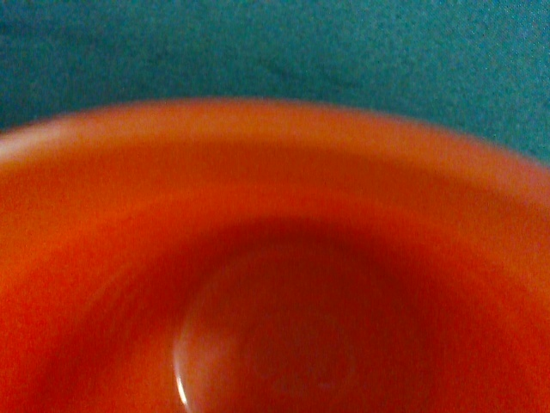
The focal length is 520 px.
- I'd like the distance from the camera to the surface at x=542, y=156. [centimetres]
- about 14.4 cm
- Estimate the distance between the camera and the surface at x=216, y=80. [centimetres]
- about 14.6 cm
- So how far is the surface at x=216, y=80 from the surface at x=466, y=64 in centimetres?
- about 6.9 cm
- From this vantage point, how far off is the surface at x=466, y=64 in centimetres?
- about 14.5 cm
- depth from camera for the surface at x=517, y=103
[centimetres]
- about 14.5 cm
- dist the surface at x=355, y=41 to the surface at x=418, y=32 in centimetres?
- about 1.8 cm
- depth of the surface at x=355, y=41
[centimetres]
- about 14.6 cm
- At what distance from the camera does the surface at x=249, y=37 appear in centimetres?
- about 14.6 cm
